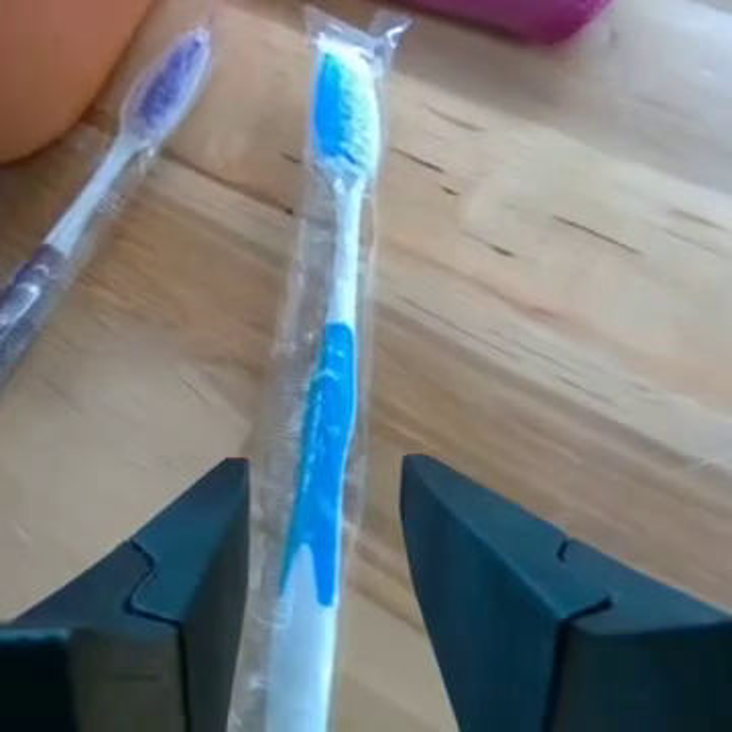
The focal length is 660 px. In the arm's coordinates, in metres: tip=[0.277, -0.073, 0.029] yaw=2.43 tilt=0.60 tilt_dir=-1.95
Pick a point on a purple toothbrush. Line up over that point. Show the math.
Purple toothbrush: pixel (27, 334)
Spot straight below the gripper: (359, 483)
Offset right in the picture ≈ -0.081 m
Offset up in the picture ≈ 0.037 m
Picture right, in the arm's axes = (cos(yaw), sin(yaw)) = (cos(2.43), sin(2.43)) = (-0.757, 0.653)
Picture up, in the arm's axes = (-sin(yaw), cos(yaw)) = (-0.653, -0.757)
Move = offset right * picture right + offset up * picture up = -0.081 * (-0.757, 0.653) + 0.037 * (-0.653, -0.757) = (0.037, -0.081) m
New position = tip + move = (0.277, -0.073) + (0.037, -0.081) = (0.314, -0.154) m
Distance to move = sqrt(0.037^2 + (-0.081)^2) = 0.089 m
Lined up already (within 0.02 m)? 0.089 >= 0.02, so no
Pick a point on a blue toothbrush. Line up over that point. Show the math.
Blue toothbrush: pixel (326, 387)
Spot straight below the gripper: (359, 483)
Offset right in the picture ≈ -0.006 m
Offset up in the picture ≈ 0.021 m
Picture right, in the arm's axes = (cos(yaw), sin(yaw)) = (cos(2.43), sin(2.43)) = (-0.757, 0.653)
Picture up, in the arm's axes = (-sin(yaw), cos(yaw)) = (-0.653, -0.757)
Move = offset right * picture right + offset up * picture up = -0.006 * (-0.757, 0.653) + 0.021 * (-0.653, -0.757) = (-0.009, -0.020) m
New position = tip + move = (0.277, -0.073) + (-0.009, -0.020) = (0.268, -0.093) m
Distance to move = sqrt((-0.009)^2 + (-0.020)^2) = 0.022 m
Lined up already (within 0.02 m)? 0.022 >= 0.02, so no
